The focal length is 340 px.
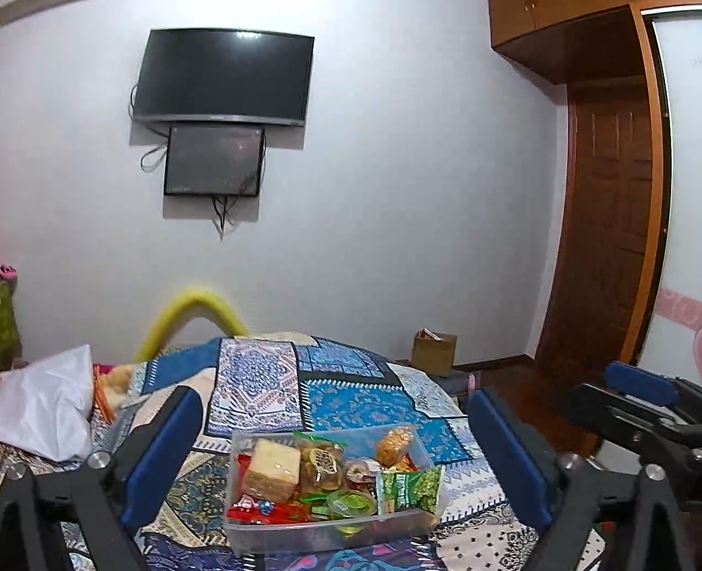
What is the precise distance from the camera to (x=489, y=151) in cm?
170.2

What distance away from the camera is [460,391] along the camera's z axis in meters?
1.464

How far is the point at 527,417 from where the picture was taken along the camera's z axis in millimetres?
1644

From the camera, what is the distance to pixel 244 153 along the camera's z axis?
1.227 meters

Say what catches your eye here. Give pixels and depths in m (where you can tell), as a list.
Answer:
- clear plastic box (281,532)
- green jelly cup (350,502): 0.326 m
- wooden door (607,225): 1.571 m
- television (223,78): 1.110 m
- white bag (43,407)
- green pea packet (409,490): 0.320 m

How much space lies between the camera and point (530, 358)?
85.98 inches

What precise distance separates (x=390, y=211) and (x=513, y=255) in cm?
91.5

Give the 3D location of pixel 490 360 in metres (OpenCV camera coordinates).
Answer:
(0.936, 0.492, 2.105)

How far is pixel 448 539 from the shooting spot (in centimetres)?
31.4

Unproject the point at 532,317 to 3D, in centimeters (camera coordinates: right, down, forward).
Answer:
(128.8, 21.4, 215.5)

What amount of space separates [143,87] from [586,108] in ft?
8.048

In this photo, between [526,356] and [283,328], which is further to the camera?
[526,356]

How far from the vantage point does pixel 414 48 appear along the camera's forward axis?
4.617ft

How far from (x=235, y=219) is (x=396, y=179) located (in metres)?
0.763

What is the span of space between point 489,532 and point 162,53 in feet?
5.583

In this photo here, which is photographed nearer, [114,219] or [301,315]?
[114,219]

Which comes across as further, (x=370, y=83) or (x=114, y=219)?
(x=370, y=83)

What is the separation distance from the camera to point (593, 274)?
5.520ft
